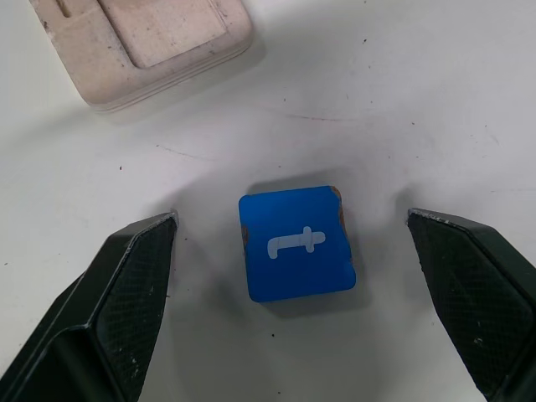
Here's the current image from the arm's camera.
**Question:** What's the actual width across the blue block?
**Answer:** 2.9 centimetres

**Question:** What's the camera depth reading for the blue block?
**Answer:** 9.3 centimetres

